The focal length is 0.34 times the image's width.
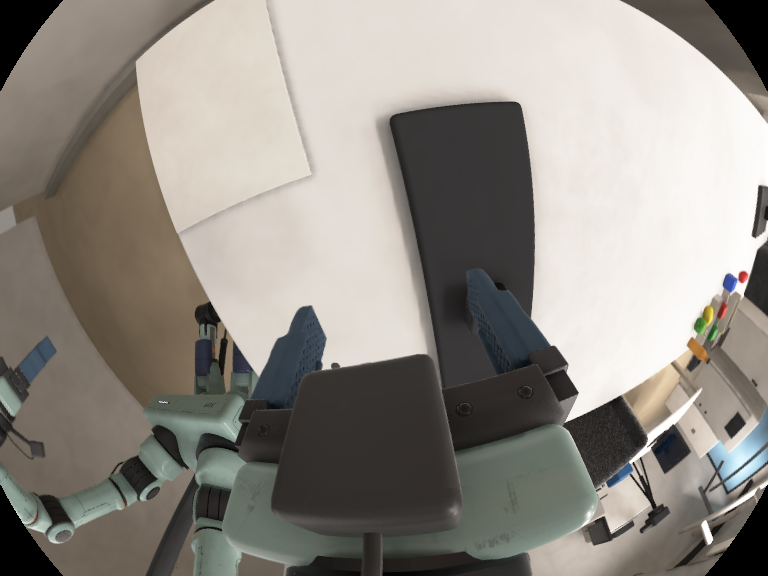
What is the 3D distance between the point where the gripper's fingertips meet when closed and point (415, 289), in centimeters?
18.1

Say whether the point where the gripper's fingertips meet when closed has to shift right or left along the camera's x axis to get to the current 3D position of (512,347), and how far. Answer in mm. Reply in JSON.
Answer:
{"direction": "right", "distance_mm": 43}

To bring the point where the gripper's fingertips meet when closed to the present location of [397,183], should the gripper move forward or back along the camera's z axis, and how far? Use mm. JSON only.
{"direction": "forward", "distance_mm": 113}

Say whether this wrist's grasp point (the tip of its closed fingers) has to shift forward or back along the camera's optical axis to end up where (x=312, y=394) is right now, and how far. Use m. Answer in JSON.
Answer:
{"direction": "back", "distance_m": 0.107}

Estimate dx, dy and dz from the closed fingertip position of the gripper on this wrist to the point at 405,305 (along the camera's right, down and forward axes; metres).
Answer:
(0.024, 0.012, 0.189)

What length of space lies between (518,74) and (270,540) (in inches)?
15.47

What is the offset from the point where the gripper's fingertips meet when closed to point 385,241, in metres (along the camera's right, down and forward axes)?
(-0.003, -0.067, 0.146)

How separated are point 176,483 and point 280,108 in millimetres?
4122

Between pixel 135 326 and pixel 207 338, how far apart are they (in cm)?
145.8

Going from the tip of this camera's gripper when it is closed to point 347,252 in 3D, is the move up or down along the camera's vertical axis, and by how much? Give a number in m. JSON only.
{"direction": "up", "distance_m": 0.055}

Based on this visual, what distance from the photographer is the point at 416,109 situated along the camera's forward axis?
0.755ft

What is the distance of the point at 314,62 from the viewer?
0.199 m

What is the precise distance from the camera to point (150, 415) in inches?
17.34

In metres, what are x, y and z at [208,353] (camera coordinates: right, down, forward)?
(-0.567, 0.211, 0.688)

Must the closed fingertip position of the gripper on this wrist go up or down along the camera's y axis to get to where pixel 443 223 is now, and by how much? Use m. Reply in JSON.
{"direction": "up", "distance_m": 0.082}

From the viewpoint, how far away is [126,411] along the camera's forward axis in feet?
5.510

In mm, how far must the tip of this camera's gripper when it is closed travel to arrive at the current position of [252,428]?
107

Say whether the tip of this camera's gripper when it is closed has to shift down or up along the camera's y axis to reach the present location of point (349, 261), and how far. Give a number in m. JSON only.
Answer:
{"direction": "up", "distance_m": 0.044}

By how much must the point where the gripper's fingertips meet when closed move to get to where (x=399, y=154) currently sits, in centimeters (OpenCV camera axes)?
(1.1, -14.7, 8.1)

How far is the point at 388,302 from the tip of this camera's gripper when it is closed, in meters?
0.186
